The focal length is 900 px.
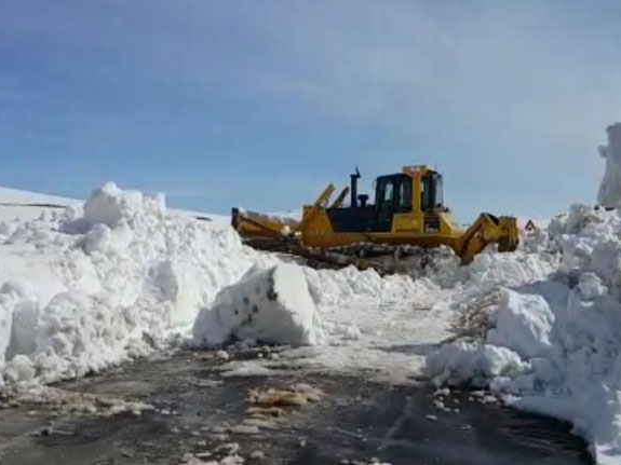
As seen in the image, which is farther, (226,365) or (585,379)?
(226,365)

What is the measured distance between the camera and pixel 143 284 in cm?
1146

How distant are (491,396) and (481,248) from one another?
12664 mm

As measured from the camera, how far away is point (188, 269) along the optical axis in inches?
484

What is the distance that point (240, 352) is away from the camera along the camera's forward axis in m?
10.2

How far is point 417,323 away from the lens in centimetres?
1262

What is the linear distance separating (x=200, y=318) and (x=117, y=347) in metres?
1.54

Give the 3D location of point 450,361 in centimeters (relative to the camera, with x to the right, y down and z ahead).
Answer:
(133, 122, 844)

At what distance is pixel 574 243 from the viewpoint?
1006cm

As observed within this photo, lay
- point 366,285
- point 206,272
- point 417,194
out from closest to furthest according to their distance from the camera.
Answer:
1. point 206,272
2. point 366,285
3. point 417,194

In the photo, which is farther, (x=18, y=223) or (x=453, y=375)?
(x=18, y=223)

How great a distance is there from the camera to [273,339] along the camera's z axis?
10.6 m

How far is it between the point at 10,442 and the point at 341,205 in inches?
659

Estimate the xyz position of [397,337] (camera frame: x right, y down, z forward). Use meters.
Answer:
(1.10, 1.31, 11.22)

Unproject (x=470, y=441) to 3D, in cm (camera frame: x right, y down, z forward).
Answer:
(116, 152, 647)

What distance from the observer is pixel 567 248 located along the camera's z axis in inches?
397

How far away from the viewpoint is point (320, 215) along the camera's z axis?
22249 mm

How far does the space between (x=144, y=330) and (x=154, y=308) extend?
66 centimetres

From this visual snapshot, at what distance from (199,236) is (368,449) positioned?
8041 millimetres

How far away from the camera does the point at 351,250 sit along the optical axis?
20.3 metres

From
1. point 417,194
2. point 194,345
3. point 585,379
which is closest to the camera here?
point 585,379

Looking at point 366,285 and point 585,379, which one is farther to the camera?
point 366,285

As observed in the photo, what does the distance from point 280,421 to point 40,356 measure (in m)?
2.81
